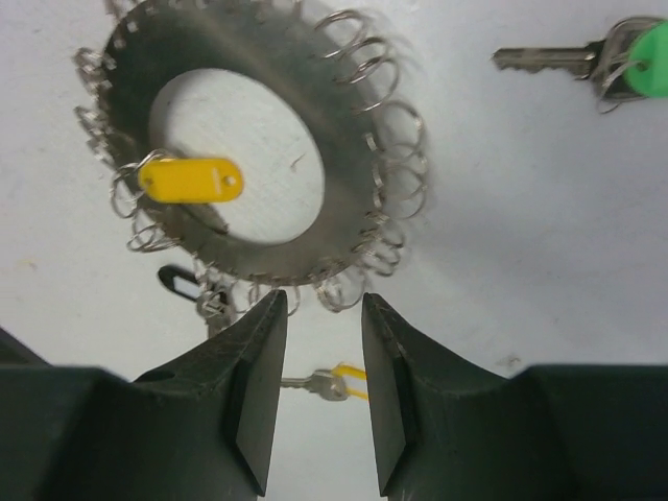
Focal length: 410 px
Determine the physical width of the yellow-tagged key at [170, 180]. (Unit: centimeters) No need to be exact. 2
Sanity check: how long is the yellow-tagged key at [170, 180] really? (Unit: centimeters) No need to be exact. 5
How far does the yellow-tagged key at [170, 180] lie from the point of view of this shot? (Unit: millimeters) 196
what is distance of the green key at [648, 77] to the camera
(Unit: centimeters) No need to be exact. 13
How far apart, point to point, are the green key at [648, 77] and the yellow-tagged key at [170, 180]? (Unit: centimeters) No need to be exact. 19
